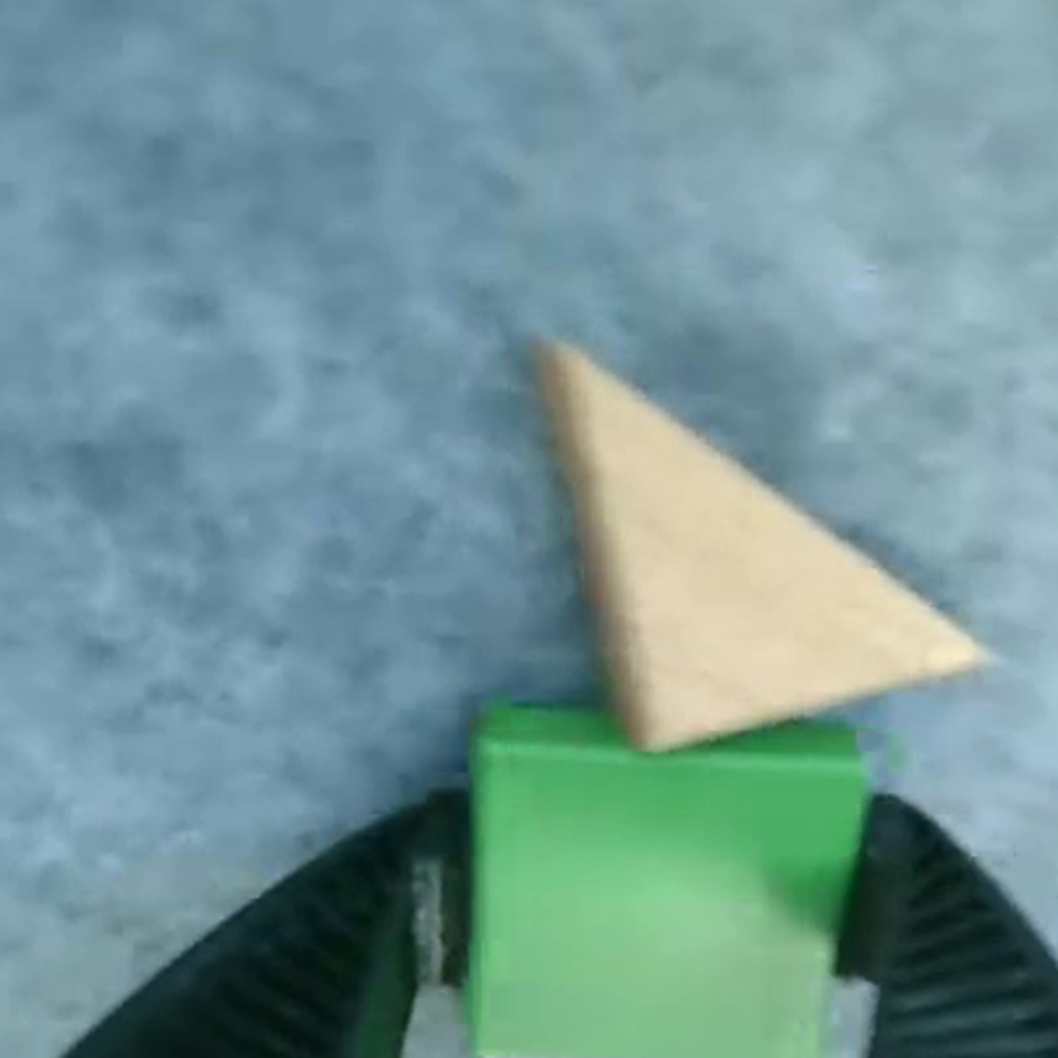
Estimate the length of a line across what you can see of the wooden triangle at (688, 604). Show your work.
Physical size ≈ 2.4 cm
Edges: (613, 709), (771, 490)
Apparent size = √((771 − 613)² + (709 − 490)²) = 270 px
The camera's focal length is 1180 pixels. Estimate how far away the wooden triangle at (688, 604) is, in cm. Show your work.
Depth = focal length × physical size / apparent size = 1180 × 2.4 / 270 = 10.5 cm
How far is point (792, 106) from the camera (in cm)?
9.6
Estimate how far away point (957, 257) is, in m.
0.101
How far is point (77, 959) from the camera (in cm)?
11.8
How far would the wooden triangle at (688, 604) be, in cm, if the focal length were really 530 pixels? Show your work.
Depth = focal length × physical size / apparent size = 530 × 2.4 / 270 = 4.7 cm
